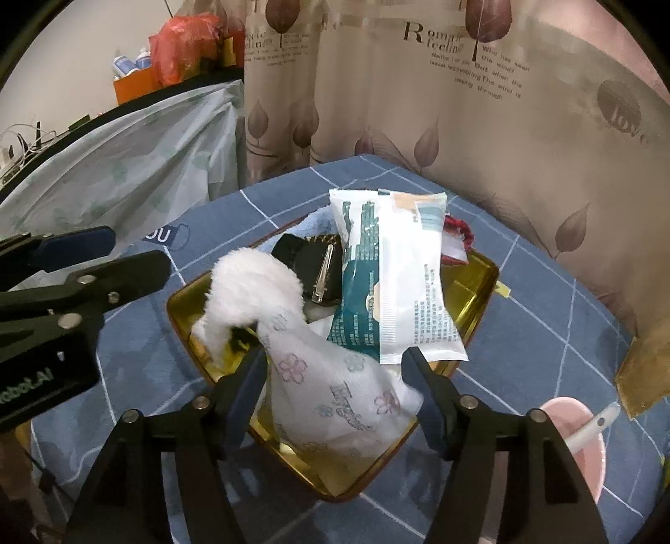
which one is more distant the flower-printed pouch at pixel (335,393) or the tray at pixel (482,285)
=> tray
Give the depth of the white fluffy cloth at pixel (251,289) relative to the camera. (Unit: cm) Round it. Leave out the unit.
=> 13
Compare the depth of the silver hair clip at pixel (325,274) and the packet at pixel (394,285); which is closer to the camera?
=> packet
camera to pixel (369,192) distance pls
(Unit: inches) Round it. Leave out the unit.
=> 8
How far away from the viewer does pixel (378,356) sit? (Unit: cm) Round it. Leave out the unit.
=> 15
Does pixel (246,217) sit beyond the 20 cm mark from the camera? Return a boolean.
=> True
